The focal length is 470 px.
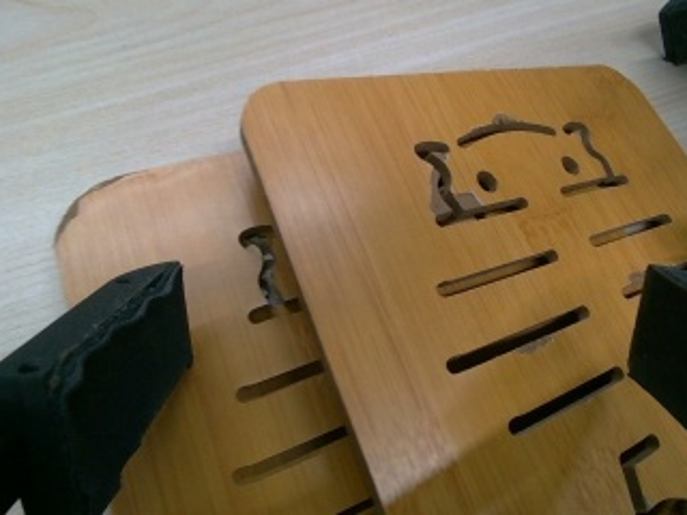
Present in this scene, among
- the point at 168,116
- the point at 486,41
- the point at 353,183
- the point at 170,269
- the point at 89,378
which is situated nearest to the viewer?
the point at 89,378

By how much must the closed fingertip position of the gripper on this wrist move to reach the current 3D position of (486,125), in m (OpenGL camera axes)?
(0.023, 0.043, -0.010)

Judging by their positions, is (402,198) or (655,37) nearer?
(402,198)

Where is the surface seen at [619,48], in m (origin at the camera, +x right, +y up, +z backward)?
(0.104, 0.079, -0.169)

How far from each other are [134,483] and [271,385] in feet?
0.099

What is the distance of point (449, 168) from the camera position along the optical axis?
0.113 m

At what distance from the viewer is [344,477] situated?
0.093 m

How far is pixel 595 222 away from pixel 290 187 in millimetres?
81

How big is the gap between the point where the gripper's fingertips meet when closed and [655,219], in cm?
7.9

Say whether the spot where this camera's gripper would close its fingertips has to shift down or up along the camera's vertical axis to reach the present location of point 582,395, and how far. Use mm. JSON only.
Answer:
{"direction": "down", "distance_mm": 22}

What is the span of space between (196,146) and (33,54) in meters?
0.055

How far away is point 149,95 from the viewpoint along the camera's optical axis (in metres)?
0.136

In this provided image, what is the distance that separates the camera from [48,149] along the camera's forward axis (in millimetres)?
125

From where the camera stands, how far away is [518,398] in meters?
0.091

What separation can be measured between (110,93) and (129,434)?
0.103m

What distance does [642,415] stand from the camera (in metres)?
0.097

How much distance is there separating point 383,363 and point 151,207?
0.068 meters

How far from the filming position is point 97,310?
68 mm

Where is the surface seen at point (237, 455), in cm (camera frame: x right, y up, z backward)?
(-2.1, -3.9, -9.2)

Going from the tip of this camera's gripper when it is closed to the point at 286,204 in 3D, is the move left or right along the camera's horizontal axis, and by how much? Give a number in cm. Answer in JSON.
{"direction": "left", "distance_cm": 2.7}

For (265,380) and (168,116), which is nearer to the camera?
(265,380)

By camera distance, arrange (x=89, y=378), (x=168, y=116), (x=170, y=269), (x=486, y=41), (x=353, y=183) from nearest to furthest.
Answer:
(x=89, y=378) < (x=170, y=269) < (x=353, y=183) < (x=168, y=116) < (x=486, y=41)

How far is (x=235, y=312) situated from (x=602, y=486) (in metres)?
0.083

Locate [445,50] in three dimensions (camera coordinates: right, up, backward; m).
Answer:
(0.035, 0.071, -0.157)

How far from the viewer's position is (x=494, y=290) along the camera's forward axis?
10.1cm

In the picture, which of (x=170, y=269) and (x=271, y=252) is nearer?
(x=170, y=269)

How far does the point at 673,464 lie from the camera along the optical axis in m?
0.094
